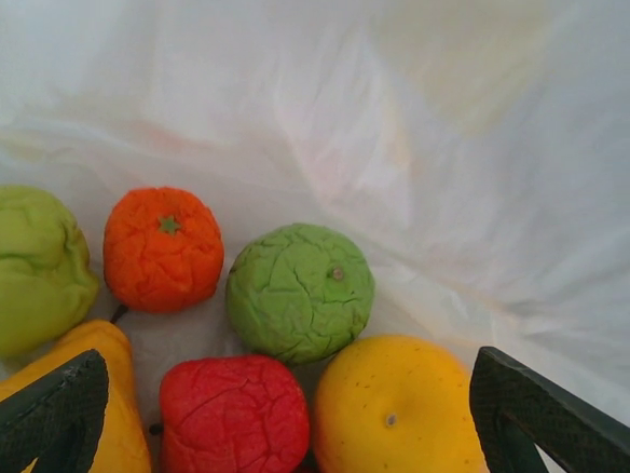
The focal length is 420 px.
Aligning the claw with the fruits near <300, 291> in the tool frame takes 0.006 m to the right and 0.038 m down.
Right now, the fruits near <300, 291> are 0.091 m from the gripper tips.
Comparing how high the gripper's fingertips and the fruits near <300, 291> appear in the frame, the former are lower.
